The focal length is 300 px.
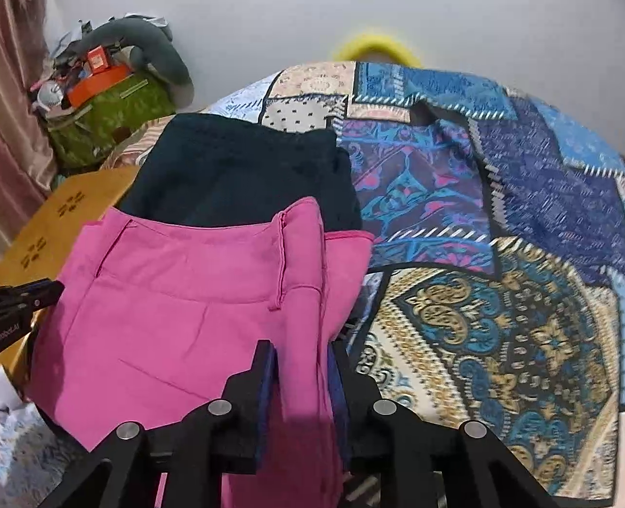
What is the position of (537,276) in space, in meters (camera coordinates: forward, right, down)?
(0.163, 0.155, 0.012)

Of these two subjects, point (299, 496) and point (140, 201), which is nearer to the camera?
point (299, 496)

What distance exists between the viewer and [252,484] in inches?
3.29

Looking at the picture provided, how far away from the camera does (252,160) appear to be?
237 millimetres

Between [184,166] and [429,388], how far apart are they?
0.794 feet

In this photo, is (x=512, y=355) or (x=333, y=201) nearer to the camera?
(x=512, y=355)

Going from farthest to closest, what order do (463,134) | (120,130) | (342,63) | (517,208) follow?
(120,130)
(342,63)
(463,134)
(517,208)

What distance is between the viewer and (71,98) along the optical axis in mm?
840

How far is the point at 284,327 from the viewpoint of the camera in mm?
118

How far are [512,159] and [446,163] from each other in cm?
9.0

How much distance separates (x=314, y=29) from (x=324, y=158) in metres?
1.086

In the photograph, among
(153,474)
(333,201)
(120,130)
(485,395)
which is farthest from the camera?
(120,130)

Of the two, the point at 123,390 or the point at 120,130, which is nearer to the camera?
the point at 123,390

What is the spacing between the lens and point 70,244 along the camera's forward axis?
392mm

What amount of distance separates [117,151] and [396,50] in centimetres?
102.9

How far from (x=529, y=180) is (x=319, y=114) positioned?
0.950 ft

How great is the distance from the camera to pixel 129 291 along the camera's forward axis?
169 mm

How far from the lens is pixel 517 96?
361mm

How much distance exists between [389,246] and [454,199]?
0.350 feet

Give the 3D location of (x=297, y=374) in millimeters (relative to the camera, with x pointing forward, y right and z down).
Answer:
(103, -5, 44)

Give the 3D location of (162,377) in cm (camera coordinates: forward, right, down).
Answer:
(13.4, -7.9, 6.4)

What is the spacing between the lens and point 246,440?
63 millimetres

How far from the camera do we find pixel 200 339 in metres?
0.143
